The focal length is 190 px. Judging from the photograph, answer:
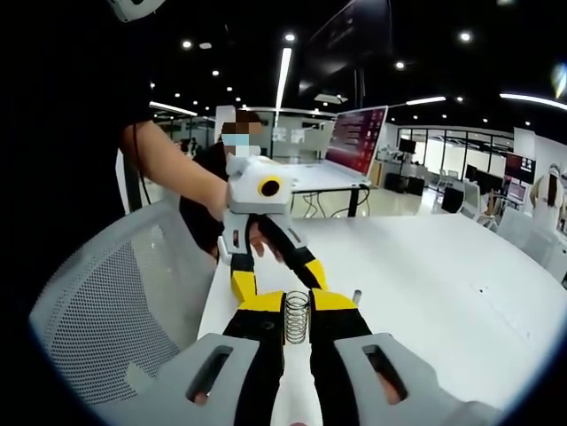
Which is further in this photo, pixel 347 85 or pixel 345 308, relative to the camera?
pixel 347 85

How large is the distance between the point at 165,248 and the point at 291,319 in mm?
244

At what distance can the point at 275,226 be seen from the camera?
228 millimetres

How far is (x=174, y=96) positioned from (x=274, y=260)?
605.0 centimetres

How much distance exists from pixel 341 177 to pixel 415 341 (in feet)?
1.640

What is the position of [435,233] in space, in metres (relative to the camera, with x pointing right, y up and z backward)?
(0.536, -0.093, -0.544)

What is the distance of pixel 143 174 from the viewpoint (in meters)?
0.268

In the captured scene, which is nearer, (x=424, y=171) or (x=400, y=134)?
(x=424, y=171)

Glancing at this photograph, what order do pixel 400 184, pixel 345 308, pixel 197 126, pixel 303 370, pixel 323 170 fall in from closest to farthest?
pixel 345 308
pixel 303 370
pixel 323 170
pixel 400 184
pixel 197 126

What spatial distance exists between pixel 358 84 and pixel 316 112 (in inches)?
208.82

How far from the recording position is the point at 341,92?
420.2 centimetres

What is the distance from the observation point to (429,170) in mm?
4633

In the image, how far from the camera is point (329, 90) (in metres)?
4.188

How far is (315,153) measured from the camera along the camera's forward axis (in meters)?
5.378

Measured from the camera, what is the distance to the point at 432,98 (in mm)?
2879

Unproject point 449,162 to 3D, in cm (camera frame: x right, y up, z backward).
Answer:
(469.9, 136.4, -397.2)

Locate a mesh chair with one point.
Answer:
[116,303]

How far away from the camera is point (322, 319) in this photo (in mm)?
75
